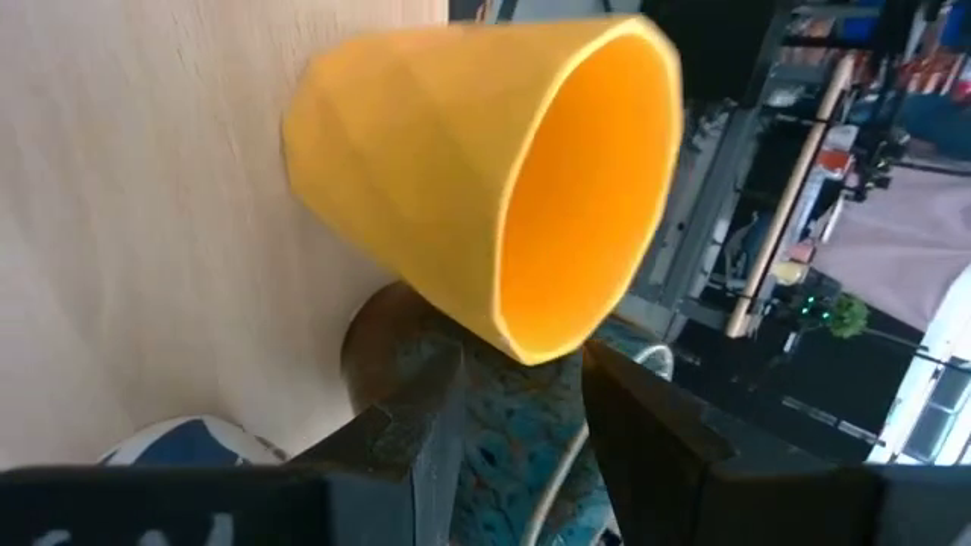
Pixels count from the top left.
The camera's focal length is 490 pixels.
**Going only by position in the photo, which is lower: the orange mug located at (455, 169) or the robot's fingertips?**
the robot's fingertips

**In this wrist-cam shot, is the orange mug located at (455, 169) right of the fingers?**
nope

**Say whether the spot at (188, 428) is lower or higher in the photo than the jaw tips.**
lower

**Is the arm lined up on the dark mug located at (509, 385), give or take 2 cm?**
nope

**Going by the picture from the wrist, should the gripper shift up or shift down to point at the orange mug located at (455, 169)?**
up

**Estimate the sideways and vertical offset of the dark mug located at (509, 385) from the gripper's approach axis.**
left: 0.2 cm; down: 3.1 cm

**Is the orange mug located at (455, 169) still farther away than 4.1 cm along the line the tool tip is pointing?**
nope

